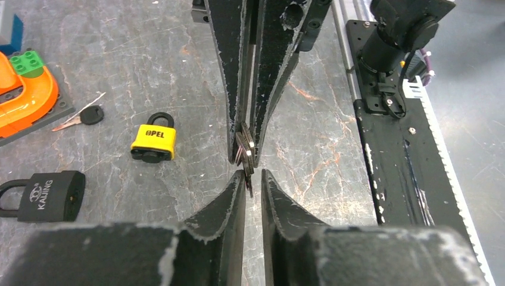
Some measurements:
Operator: If you pan a magnifier downward starting at the photo's top edge, which of the small key seen at (90, 116) or the black padlock seen at (53, 193) does it pass over first?
Robot: The small key.
Operator: Suppose the black padlock seen at (53, 193) is pushed on its left side, camera view. Does it slide toward the yellow-and-black padlock seen at (153, 144)?
Robot: Yes.
Operator: If the picture were mirrored top-to-bottom, would the black padlock seen at (53, 193) then sit nearer the bottom edge than the yellow-and-black padlock seen at (153, 144)?
Robot: No.
Operator: Does the right half of the photo contain more or less of the black padlock seen at (53, 193) than the left half?
Robot: Less.
Operator: Suppose a grasp at the current spot misses the small key seen at (90, 116). Seen from the camera, which side of the empty grasp is the small key seen at (90, 116) on, right or left?
Robot: Left.
